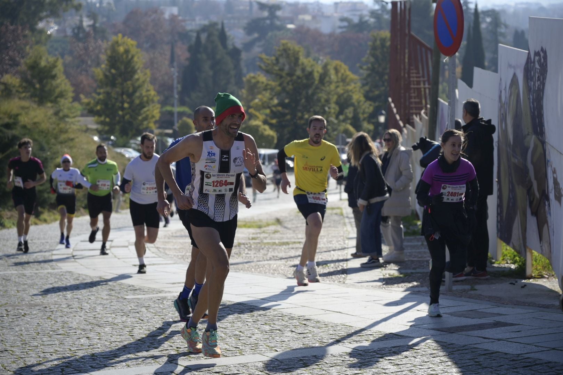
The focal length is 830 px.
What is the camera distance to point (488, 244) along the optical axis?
934cm

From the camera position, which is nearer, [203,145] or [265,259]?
[203,145]

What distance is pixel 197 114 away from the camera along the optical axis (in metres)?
7.80

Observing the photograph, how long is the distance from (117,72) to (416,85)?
34.8 m

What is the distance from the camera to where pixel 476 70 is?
1205 centimetres

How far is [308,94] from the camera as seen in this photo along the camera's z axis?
7212 cm

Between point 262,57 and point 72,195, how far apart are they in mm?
56581

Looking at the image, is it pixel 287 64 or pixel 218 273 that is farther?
pixel 287 64

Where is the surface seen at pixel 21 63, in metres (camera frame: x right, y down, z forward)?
(-19.36, -9.27, 61.91)

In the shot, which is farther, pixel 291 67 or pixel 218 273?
pixel 291 67

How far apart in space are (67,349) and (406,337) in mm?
2587

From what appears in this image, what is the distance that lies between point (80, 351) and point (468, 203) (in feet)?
11.5

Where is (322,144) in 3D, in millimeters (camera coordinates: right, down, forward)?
(474, -494, 9578)

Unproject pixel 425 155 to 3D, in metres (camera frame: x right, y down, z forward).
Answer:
(1.50, -0.33, 8.68)

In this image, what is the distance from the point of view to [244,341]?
6445 mm

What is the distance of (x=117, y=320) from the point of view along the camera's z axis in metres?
7.49

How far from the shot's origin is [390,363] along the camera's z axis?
220 inches

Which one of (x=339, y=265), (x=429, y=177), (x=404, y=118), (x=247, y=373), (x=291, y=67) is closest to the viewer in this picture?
(x=247, y=373)

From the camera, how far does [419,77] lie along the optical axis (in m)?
33.0

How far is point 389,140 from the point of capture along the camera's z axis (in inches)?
453

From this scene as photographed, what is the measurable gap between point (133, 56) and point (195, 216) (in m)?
57.1

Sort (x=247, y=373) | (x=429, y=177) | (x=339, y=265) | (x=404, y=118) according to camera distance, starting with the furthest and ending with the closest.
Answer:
(x=404, y=118) → (x=339, y=265) → (x=429, y=177) → (x=247, y=373)

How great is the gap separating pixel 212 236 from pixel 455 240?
8.07ft
